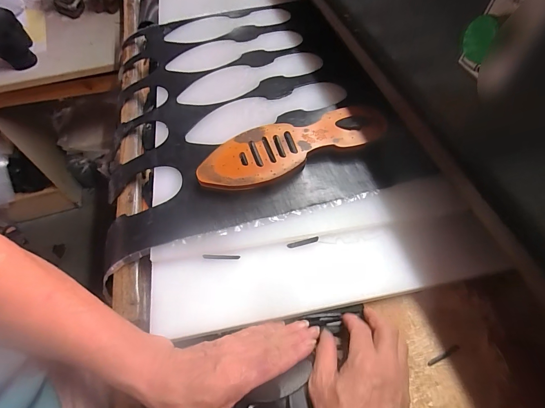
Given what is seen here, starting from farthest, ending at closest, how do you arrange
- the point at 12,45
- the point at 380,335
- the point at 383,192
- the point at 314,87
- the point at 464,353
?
the point at 12,45
the point at 314,87
the point at 383,192
the point at 464,353
the point at 380,335

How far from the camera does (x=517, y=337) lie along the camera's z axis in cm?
34.9

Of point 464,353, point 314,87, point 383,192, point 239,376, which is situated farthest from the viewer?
point 314,87

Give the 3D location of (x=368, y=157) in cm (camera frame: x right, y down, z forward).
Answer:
(14.0, -6.8, 44.7)

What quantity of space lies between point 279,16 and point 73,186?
1.384 metres

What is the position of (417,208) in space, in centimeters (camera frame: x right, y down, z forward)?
(19.8, 0.6, 41.8)

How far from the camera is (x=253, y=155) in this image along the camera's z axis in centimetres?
44.0

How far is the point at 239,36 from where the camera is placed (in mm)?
660

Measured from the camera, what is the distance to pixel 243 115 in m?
0.533

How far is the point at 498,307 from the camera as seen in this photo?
366 millimetres

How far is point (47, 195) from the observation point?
145.2 cm

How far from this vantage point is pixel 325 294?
15.56 inches

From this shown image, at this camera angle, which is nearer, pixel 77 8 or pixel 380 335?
pixel 380 335

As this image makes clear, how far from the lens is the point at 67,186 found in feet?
4.919

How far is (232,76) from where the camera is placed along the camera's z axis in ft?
1.914

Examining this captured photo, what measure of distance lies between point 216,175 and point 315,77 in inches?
11.86

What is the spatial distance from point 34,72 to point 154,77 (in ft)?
2.553

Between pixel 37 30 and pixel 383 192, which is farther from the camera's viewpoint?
pixel 37 30

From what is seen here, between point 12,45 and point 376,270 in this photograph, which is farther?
point 12,45

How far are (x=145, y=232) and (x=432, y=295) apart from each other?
380 millimetres

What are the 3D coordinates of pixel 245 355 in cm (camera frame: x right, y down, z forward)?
(-2.7, 15.2, 30.4)

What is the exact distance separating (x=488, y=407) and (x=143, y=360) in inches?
13.98

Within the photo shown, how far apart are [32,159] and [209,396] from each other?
1416 mm
